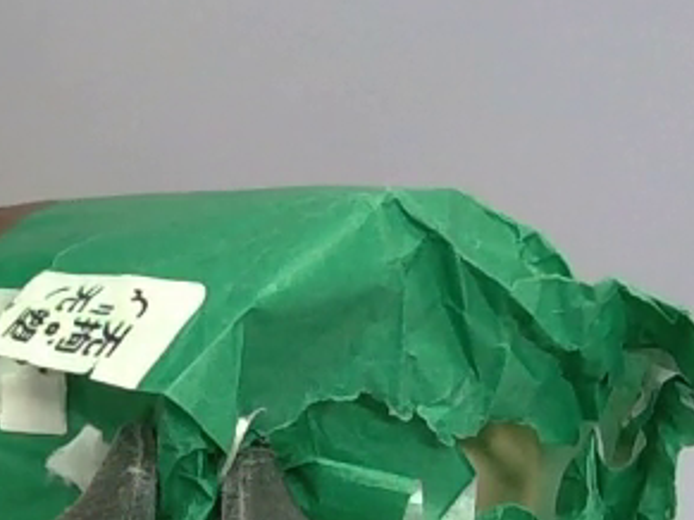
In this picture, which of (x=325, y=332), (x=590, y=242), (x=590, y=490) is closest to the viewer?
(x=325, y=332)

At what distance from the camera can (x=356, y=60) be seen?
50.3cm

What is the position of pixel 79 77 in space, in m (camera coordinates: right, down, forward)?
(-0.139, -0.095, 0.484)

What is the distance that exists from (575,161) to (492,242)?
43.0 cm

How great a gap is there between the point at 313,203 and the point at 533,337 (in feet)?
0.127

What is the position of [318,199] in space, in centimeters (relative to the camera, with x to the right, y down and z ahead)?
(-0.5, -0.9, 14.2)

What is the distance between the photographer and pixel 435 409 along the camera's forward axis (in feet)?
0.448

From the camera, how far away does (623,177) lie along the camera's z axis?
570 mm

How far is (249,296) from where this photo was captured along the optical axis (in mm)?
124

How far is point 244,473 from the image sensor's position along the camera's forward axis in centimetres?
11.9

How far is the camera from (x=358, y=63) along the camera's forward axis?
503 millimetres

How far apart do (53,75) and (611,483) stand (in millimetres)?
400

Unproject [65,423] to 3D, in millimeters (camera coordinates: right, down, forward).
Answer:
(-42, 24, 135)

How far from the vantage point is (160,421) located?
0.384ft

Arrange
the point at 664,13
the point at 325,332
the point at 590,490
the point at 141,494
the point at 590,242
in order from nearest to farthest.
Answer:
the point at 141,494 < the point at 325,332 < the point at 590,490 < the point at 664,13 < the point at 590,242

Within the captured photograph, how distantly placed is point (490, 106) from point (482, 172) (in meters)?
0.042

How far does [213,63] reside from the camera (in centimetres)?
49.2

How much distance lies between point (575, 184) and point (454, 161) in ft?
0.251

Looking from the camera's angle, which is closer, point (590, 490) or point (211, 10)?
point (590, 490)

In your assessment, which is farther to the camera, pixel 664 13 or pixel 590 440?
pixel 664 13

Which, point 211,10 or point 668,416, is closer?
point 668,416

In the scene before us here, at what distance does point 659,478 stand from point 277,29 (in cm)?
37.3

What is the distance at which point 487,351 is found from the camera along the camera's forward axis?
13.9 centimetres
